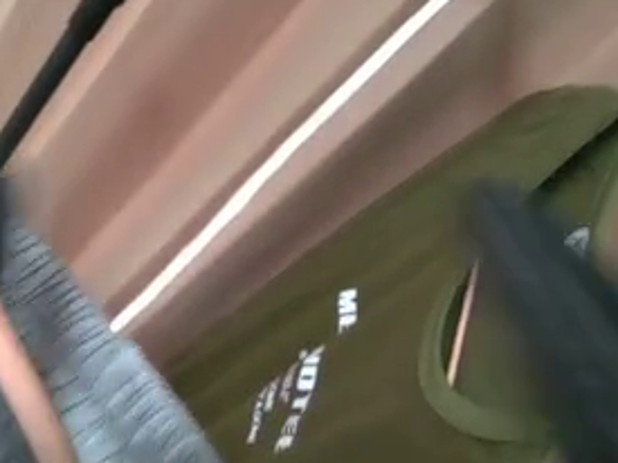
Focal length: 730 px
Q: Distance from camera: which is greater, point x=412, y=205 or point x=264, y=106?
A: Point x=264, y=106 is the farther one.
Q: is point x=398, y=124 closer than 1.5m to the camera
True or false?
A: True.
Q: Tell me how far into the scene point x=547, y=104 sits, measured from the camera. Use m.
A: Point x=547, y=104 sits about 0.488m away.
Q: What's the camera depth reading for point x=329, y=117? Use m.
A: It's roughly 0.634m from the lens.
